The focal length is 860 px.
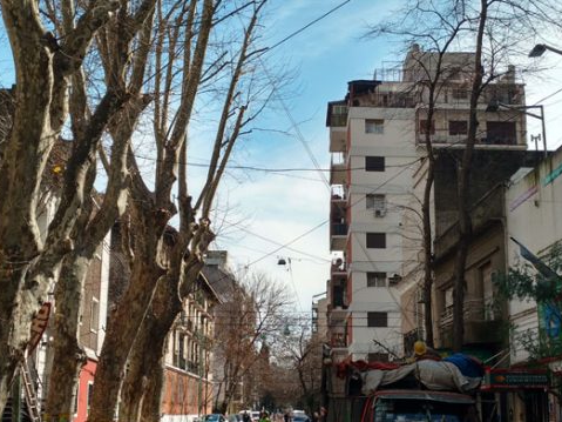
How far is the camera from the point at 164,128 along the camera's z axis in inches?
664

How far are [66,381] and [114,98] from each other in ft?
16.5

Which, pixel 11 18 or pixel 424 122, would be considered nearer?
pixel 11 18

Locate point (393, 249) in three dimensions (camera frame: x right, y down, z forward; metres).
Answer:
(6.89, 2.37, 53.23)

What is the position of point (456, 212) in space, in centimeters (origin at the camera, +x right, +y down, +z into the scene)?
(646, 4, 3208)

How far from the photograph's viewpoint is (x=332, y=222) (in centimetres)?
6518

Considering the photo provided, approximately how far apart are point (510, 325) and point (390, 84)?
43490 millimetres

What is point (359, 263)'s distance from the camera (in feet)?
177

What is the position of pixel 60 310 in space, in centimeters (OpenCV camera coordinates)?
(-343, 155, 1323)

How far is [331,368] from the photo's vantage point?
19.8 m

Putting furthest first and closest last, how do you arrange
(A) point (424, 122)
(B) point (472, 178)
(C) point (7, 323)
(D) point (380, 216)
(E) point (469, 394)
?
1. (D) point (380, 216)
2. (A) point (424, 122)
3. (B) point (472, 178)
4. (E) point (469, 394)
5. (C) point (7, 323)

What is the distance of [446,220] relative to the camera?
32.4 m

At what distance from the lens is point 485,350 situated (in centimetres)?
2345

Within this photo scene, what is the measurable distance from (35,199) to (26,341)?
1383 mm

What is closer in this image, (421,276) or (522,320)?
(522,320)

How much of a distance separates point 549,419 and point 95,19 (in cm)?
1483

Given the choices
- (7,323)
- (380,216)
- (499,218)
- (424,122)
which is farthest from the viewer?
(380,216)

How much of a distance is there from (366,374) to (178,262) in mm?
4795

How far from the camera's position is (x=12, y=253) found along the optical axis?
7992 millimetres

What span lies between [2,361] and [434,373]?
24.6 ft

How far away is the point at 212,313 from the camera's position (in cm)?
6881

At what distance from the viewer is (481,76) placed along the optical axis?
66.3 ft

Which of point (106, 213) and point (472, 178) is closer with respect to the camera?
point (106, 213)
